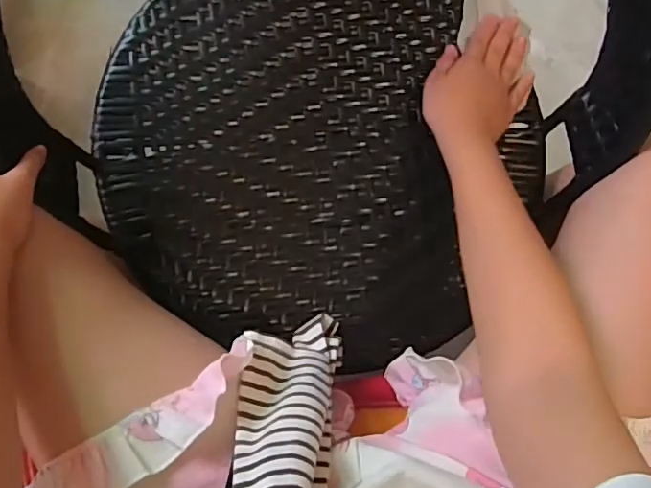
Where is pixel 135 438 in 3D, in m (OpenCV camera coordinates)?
(-0.124, 0.127, 0.360)

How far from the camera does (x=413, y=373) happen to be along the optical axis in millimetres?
474

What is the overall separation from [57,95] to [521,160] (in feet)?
2.352

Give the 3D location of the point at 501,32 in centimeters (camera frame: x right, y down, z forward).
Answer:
(17.4, -20.6, 53.0)

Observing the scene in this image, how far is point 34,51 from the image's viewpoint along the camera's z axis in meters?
0.900

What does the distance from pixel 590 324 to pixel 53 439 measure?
38.9 centimetres

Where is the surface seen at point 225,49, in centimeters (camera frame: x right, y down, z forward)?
(-8.6, -18.5, 53.1)

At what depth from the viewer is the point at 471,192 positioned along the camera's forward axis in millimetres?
429

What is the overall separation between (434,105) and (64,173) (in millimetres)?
322

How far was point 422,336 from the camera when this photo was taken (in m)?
0.549

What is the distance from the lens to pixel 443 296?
1.807ft

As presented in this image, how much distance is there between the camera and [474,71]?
501mm

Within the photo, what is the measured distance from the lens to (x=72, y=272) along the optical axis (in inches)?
15.89

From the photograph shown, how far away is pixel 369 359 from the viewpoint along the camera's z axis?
1.783ft

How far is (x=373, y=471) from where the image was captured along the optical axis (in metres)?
0.368
